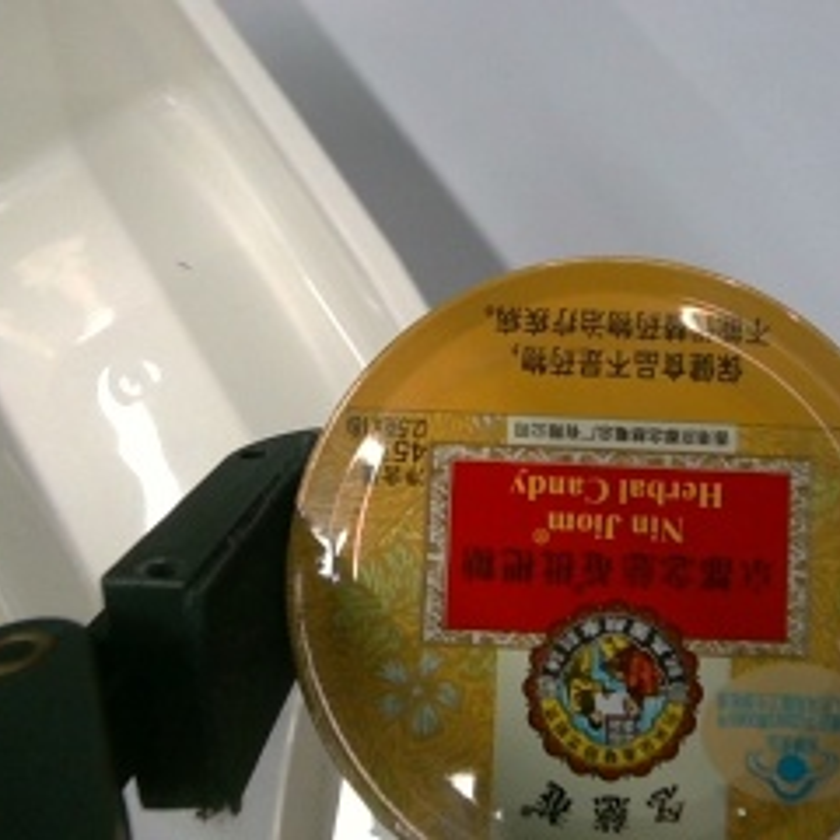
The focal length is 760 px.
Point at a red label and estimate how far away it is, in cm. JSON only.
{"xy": [575, 533], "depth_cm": 7.9}
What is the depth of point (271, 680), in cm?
8.1
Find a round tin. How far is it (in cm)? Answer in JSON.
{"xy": [617, 565], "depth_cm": 7.8}
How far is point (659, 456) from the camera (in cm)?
8.0
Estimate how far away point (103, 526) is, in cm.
27.0
